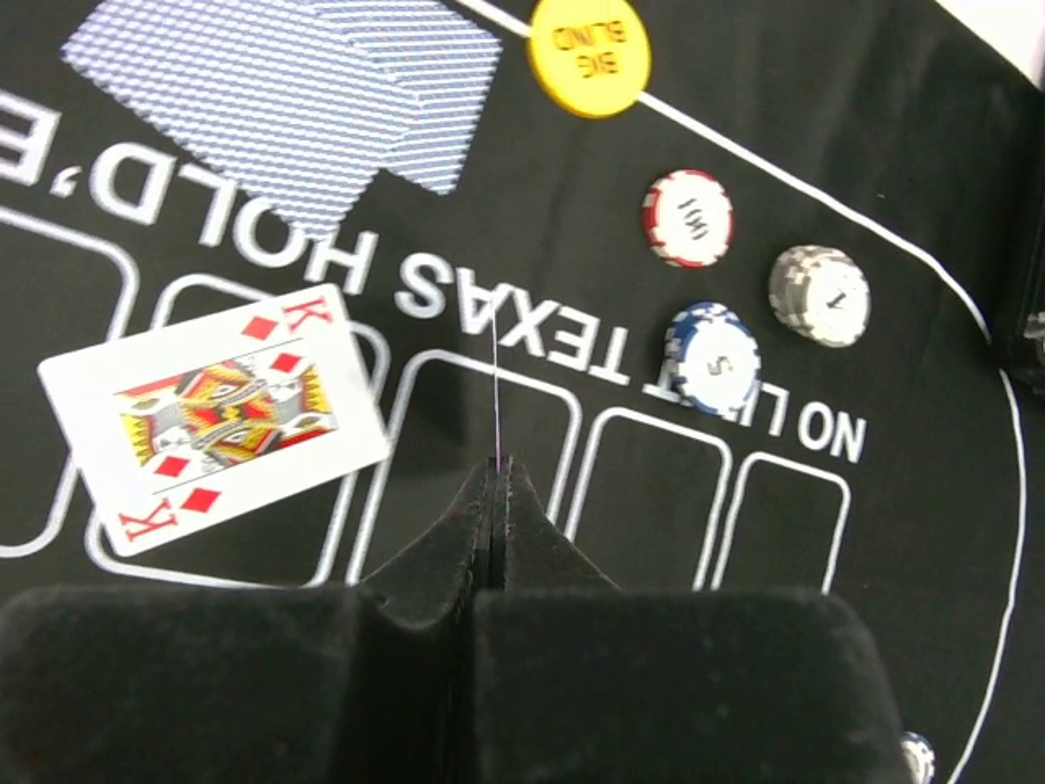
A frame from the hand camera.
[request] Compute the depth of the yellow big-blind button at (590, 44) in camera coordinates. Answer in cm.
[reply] I'd estimate 24.5 centimeters.
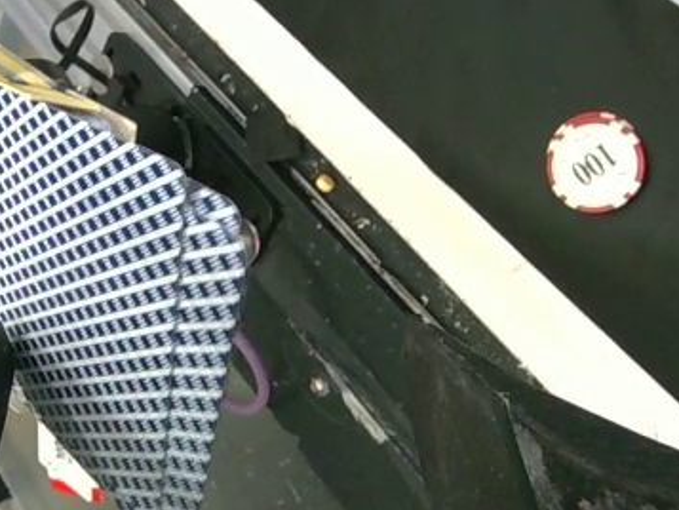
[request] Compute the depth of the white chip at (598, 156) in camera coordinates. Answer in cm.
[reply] I'd estimate 31.1 centimeters.
